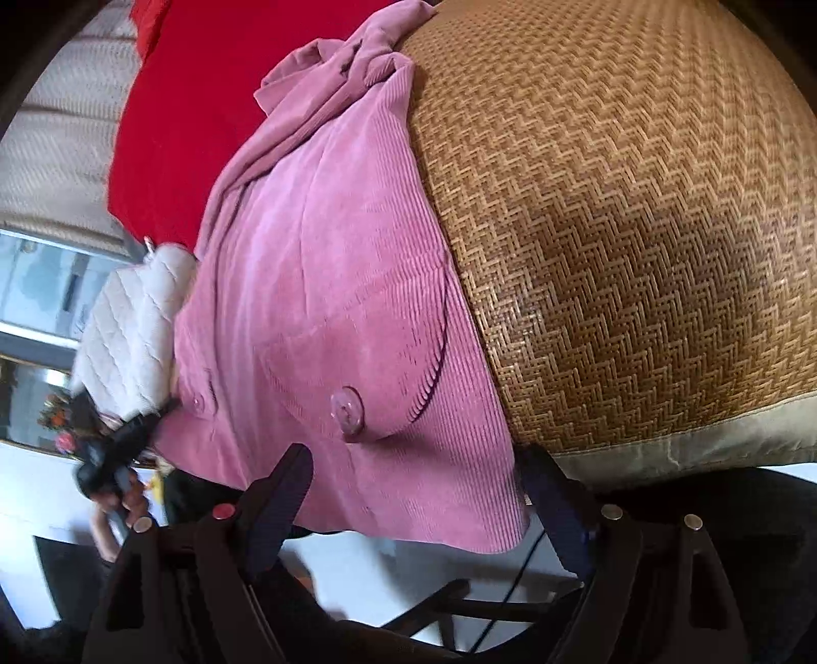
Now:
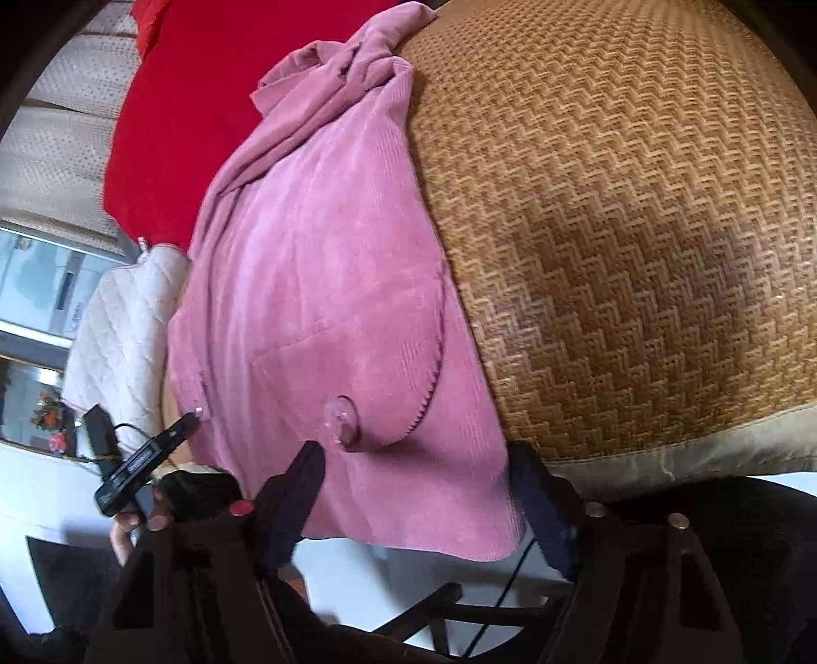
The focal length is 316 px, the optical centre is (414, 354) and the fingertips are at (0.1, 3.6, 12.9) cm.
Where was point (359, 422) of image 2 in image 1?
[364, 412]
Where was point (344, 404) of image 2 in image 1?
[348, 394]
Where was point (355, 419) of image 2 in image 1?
[360, 409]
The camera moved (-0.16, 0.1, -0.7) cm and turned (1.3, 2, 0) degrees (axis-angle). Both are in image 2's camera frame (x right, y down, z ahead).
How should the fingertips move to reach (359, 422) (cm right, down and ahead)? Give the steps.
Same point in image 1: (364, 412)
Lens distortion: small
Corrected for the turn = (364, 412) rotated by (-1.3, -2, 0) degrees = (352, 420)
Parallax in x = 352 − 359 = -7 px, too small to triangulate
Depth by eye ≈ 12.1 cm
Right of the camera = (x − centre x) × depth / focal length = (359 − 414) × 12.1 / 316 = -2.1 cm
Down from the camera = (y − centre y) × depth / focal length = (422 − 354) × 12.1 / 316 = 2.6 cm
From the fingertips = (right, down, depth) − fingertips = (-2.1, 2.6, 12.1) − (0.1, 3.6, 12.9) = (-2.2, -1.0, -0.8) cm
Is that point where the fingertips would close? maybe
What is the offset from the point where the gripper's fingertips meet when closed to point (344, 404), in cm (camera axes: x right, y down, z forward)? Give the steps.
Same point in image 1: (348, 394)
Lens distortion: small
Corrected for the turn = (348, 394) rotated by (-1.3, -2, 0) degrees = (336, 402)
Parallax in x = 336 − 344 = -8 px, too small to triangulate
Depth by eye ≈ 12.4 cm
Right of the camera = (x − centre x) × depth / focal length = (344 − 414) × 12.4 / 316 = -2.7 cm
Down from the camera = (y − centre y) × depth / focal length = (404 − 354) × 12.4 / 316 = 2.0 cm
From the fingertips = (right, down, depth) − fingertips = (-2.7, 2.0, 12.4) − (0.1, 3.6, 12.9) = (-2.8, -1.6, -0.5) cm
Is that point where the fingertips would close? maybe
